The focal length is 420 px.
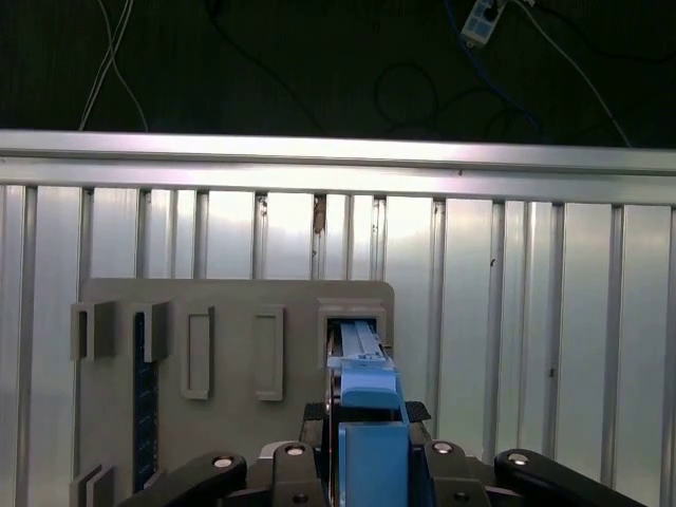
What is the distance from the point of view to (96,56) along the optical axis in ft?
3.76

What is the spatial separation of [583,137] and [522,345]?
1.07 m

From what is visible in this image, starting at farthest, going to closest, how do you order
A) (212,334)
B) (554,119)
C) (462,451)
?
(554,119) → (212,334) → (462,451)

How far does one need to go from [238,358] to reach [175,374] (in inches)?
1.71

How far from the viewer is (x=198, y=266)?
286mm

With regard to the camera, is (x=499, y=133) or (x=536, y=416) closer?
(x=536, y=416)

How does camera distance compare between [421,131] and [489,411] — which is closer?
[489,411]

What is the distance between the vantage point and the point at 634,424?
0.28 meters

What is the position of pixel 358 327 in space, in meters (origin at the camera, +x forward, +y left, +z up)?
(0.218, -0.012, -0.036)

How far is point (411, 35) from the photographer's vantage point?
1120mm

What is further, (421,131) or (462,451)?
(421,131)

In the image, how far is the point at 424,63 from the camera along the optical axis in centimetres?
112.1

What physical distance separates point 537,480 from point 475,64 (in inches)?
47.77

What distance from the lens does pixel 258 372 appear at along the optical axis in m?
0.27

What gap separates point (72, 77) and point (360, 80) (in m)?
0.80

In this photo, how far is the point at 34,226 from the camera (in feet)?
0.95

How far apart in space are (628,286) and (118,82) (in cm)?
127.9

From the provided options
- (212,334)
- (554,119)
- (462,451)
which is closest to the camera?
(462,451)

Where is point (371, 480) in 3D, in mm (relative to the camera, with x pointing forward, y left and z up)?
(118, -10, -63)

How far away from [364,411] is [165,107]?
47.74 inches

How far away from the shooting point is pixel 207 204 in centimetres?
28.8

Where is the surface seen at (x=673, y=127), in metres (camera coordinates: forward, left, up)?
(1.119, -0.912, 0.353)

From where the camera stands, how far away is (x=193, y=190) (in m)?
0.29
